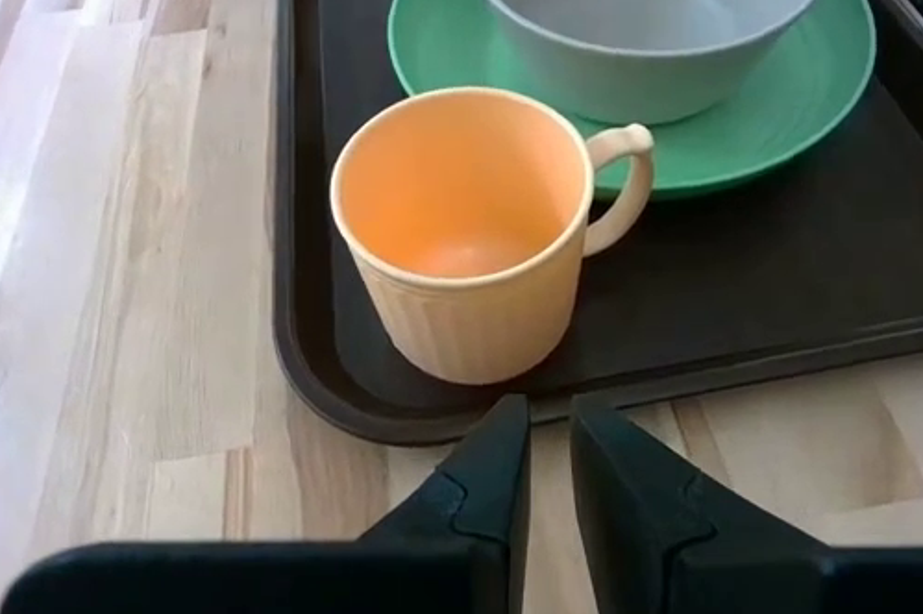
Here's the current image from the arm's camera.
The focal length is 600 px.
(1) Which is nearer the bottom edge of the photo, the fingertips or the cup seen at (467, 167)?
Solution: the fingertips
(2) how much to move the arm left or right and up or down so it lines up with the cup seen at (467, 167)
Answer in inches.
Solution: 1.0 inches left, 1.3 inches up
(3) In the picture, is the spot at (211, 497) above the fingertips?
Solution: no
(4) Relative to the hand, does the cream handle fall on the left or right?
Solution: right
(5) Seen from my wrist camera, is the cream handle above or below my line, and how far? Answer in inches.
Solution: 1.7 inches up
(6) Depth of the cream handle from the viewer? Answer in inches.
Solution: 8.4 inches
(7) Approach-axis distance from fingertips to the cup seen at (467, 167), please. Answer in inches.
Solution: 5.7 inches
